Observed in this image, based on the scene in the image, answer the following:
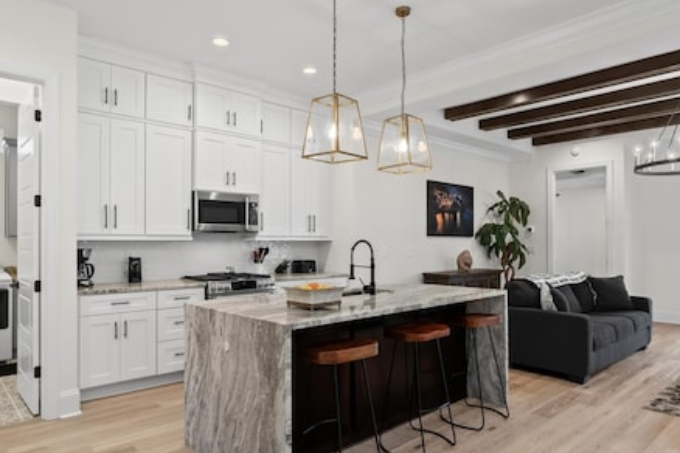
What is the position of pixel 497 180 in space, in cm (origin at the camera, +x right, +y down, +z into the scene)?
(268, -77, 843)

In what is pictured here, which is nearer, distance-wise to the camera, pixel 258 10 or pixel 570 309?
pixel 258 10

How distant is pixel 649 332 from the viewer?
550cm

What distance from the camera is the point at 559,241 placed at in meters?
9.00

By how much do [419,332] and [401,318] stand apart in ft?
1.38

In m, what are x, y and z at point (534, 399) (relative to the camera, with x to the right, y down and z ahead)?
(1.56, 1.39, 3.92)

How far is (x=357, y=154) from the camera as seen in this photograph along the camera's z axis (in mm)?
3339

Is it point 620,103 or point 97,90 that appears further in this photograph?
point 620,103

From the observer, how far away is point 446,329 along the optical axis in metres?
3.06

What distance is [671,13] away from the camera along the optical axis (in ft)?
11.3

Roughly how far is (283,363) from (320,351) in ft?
0.90

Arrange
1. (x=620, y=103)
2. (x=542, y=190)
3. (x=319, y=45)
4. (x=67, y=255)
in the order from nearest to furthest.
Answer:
(x=67, y=255) < (x=319, y=45) < (x=620, y=103) < (x=542, y=190)

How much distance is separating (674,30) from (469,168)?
4360 millimetres

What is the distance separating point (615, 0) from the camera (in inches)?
140

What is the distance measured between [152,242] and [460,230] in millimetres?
4516

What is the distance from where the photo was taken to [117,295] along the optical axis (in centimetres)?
401

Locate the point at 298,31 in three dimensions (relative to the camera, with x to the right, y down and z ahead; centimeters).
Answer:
(-33, -158, 410)

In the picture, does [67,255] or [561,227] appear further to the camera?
[561,227]

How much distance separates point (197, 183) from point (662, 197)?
6688mm

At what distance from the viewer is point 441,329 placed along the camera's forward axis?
120 inches

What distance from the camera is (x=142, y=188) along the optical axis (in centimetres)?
448

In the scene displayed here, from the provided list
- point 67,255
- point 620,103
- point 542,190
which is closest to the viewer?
point 67,255

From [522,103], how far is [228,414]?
449 cm
